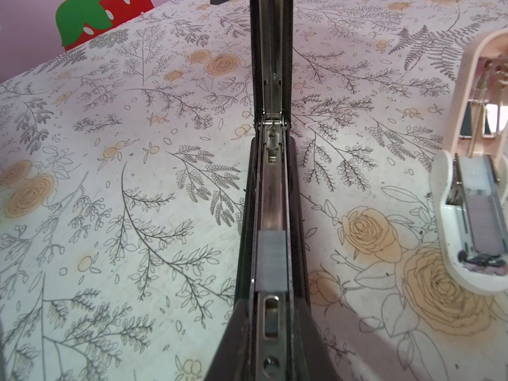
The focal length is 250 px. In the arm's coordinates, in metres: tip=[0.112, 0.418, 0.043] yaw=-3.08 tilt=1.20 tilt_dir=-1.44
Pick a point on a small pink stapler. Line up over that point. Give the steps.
Small pink stapler: pixel (470, 179)
Where the gripper would land: (269, 314)
Gap right in the image ≈ 0.102 m
Gap up in the image ≈ 0.055 m
Image right, in the arm's axes = (cos(yaw), sin(yaw)) = (cos(-3.08), sin(-3.08)) = (-0.998, -0.062)
Image up, in the arm's axes = (-sin(yaw), cos(yaw)) = (0.062, -0.998)
Move = gap right * image right + gap up * image up = 0.102 * (-0.998, -0.062) + 0.055 * (0.062, -0.998) = (-0.098, -0.061) m
Target = tip + move = (0.112, 0.418) + (-0.098, -0.061) = (0.014, 0.357) m
Length of the move = sqrt((-0.098)^2 + (-0.061)^2) = 0.115 m
Lined up before moving (within 0.02 m)? 0.115 >= 0.02, so no
